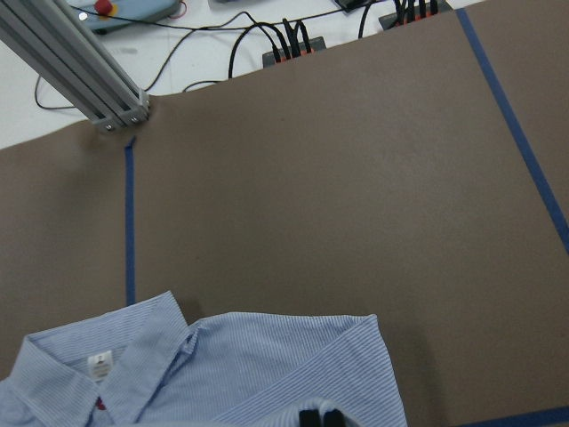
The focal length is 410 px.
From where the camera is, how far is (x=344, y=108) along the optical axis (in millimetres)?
436

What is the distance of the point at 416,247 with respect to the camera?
0.363 metres

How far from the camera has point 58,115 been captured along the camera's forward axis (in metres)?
0.689

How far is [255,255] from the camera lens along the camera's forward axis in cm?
39.6

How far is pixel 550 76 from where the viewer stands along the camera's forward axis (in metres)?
0.395

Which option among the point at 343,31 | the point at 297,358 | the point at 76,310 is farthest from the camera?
the point at 343,31

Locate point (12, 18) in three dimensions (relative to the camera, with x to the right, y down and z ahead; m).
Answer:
(-0.233, -0.166, 0.349)

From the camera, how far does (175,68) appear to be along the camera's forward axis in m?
0.667

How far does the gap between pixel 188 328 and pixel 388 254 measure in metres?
0.193

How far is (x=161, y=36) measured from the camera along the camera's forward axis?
2.312 feet

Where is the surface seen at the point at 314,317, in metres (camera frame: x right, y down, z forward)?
(0.025, 0.092, 0.361)

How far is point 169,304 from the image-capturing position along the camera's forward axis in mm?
387

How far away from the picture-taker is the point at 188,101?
0.490m

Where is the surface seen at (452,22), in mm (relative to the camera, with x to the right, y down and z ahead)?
(182, -206, 446)

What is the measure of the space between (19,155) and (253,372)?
0.414 m

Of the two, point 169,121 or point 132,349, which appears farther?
point 169,121

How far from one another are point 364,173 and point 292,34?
9.35 inches

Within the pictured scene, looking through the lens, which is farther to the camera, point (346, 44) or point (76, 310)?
point (346, 44)

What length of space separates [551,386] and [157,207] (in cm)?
38.7

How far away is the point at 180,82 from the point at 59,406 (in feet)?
1.560

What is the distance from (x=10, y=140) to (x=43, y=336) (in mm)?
435

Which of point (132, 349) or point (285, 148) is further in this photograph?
point (285, 148)

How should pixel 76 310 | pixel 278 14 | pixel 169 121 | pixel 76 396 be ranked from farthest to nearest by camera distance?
pixel 278 14 > pixel 169 121 > pixel 76 310 > pixel 76 396
